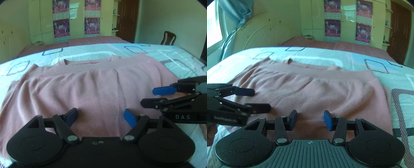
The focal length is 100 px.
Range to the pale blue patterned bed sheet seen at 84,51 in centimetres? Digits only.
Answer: 38.9
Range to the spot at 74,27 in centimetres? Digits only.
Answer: 188.2
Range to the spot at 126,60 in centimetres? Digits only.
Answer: 32.0
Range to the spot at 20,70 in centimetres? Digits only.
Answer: 26.7
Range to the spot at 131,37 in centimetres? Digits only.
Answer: 301.1
